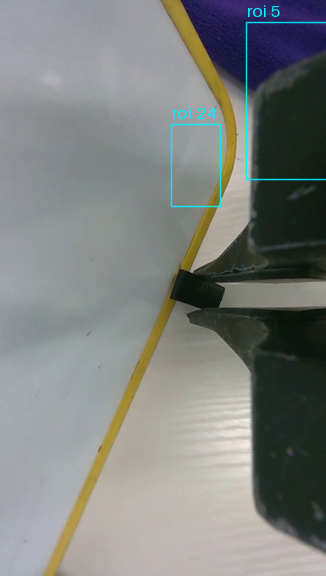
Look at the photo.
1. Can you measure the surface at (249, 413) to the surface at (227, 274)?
About 87 millimeters
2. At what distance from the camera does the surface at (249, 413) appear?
About 147 millimeters
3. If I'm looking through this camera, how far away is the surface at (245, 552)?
About 137 millimeters
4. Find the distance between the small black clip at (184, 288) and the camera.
About 138 millimeters
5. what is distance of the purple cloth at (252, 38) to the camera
About 161 millimeters
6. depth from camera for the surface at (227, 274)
About 97 millimeters
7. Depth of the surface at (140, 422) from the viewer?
About 149 millimeters
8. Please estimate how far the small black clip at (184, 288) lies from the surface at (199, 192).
About 63 millimeters
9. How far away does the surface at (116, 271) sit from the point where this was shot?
About 161 millimeters
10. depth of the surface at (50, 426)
About 151 millimeters
